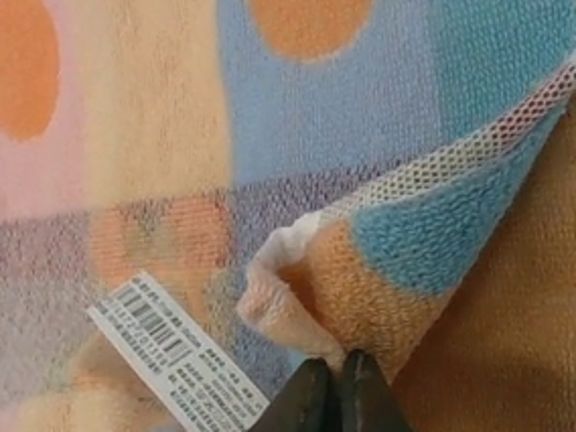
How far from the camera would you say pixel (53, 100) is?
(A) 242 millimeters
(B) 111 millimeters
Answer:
A
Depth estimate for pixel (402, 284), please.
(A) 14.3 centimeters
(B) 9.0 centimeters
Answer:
A
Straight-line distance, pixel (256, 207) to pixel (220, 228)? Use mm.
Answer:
13 millimeters
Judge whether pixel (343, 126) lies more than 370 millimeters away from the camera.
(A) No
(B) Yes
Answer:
A
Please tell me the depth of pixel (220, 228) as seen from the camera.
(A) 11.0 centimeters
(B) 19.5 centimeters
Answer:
B
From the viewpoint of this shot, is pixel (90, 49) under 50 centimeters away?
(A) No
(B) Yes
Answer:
B
